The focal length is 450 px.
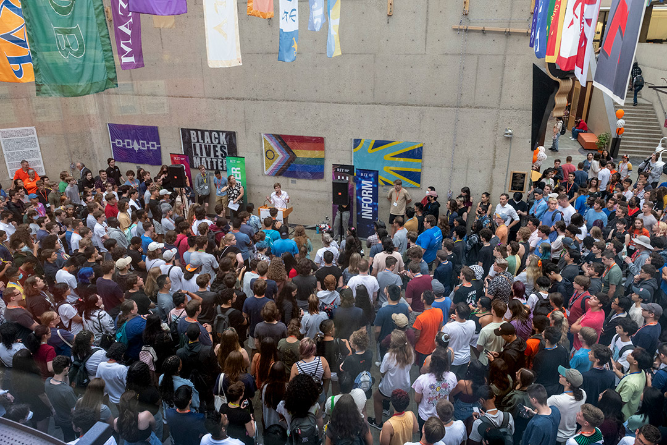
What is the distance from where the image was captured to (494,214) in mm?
9320

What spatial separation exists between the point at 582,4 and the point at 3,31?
9987mm

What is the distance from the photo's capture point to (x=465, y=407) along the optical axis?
4.73m

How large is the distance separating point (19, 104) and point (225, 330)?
1141 centimetres

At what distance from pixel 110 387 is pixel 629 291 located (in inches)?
267

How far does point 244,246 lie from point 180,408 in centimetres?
369

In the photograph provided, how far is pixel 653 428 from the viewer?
11.2 feet

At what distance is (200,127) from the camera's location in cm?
1173

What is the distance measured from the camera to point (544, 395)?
12.5ft

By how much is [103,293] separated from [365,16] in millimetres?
7612

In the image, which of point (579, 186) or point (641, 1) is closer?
point (641, 1)

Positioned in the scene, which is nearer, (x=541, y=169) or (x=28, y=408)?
(x=28, y=408)

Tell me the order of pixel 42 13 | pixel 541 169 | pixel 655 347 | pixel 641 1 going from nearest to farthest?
pixel 641 1 < pixel 655 347 < pixel 42 13 < pixel 541 169

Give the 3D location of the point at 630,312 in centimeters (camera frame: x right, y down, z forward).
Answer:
(352, 106, 537)

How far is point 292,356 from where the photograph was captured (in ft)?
14.9

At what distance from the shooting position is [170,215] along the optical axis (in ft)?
26.8

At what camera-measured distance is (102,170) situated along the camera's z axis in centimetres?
1152

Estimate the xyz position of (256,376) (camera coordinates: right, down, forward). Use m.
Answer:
(-0.82, 1.65, 4.84)

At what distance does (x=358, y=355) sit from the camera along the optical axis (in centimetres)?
460

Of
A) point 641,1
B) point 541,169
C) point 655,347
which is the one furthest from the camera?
point 541,169

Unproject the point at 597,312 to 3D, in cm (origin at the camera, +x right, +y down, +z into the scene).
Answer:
(303, 103, 519)

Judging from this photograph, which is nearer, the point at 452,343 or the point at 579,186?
the point at 452,343

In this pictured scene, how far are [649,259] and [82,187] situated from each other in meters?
12.0
